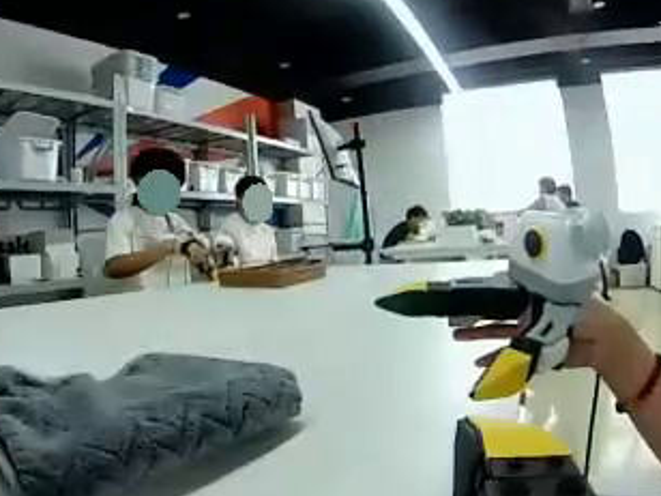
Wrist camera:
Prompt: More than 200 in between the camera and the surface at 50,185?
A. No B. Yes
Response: A.

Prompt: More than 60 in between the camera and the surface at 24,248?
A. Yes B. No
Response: A.

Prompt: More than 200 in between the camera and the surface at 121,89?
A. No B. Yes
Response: A.

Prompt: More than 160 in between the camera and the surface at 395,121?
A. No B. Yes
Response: B.

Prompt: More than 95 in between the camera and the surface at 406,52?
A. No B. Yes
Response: B.

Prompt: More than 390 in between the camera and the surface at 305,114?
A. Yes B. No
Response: B.

